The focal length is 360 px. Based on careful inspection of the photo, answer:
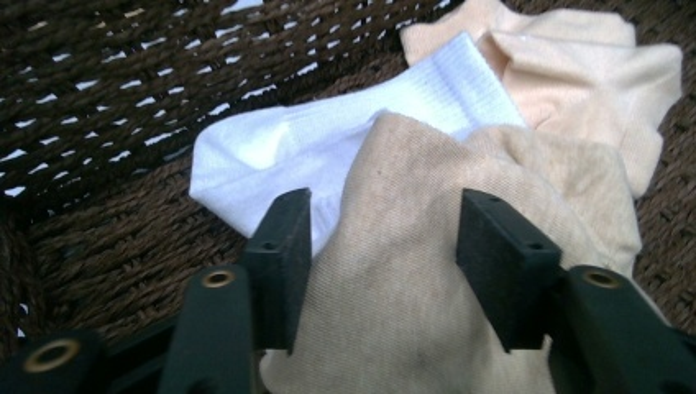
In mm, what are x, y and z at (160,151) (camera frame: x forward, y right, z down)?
(170, -90, -21)

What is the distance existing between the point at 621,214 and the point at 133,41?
191mm

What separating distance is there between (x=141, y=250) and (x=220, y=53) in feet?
0.297

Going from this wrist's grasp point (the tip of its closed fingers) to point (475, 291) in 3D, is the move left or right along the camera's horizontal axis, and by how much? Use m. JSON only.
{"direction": "right", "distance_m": 0.019}

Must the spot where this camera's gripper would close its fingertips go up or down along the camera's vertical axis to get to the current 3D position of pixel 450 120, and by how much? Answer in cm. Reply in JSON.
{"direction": "up", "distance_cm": 4.2}

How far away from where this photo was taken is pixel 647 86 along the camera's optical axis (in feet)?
0.542

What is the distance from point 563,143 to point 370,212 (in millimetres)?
102

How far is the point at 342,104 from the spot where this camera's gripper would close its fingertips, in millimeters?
80

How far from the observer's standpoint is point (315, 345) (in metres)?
0.089

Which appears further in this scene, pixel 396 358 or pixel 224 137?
pixel 224 137

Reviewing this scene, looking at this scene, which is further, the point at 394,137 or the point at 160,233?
the point at 160,233

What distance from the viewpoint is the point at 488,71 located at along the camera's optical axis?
0.160 m

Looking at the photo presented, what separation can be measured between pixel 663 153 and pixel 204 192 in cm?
21.3

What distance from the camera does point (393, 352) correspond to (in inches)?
3.60

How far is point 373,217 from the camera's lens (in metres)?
0.098

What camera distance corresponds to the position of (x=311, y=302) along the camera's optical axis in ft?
0.281

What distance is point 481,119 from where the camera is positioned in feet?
0.525

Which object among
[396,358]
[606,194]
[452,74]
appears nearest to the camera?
[396,358]

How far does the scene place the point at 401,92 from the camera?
17.3 cm

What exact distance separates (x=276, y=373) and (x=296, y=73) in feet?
0.477

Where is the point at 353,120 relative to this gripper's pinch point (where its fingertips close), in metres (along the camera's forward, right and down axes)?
(0.056, -0.007, -0.042)

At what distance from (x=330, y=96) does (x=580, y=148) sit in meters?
0.117

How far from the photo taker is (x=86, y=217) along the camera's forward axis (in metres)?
0.158

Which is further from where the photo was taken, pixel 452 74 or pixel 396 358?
pixel 452 74

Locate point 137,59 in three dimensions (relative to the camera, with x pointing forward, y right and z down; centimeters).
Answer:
(13.3, -7.9, -5.2)

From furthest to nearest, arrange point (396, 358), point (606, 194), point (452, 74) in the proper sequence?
point (452, 74) > point (606, 194) > point (396, 358)

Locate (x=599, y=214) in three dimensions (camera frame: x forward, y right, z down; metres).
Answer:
(0.133, 0.095, 0.007)
